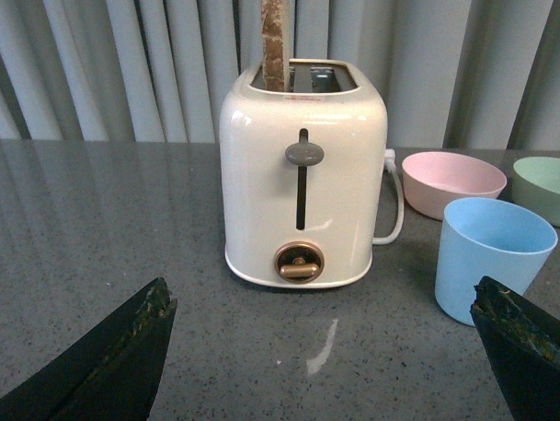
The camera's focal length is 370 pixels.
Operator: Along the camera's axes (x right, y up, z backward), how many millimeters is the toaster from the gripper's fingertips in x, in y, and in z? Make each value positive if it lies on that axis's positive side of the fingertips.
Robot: 3, 56, -124
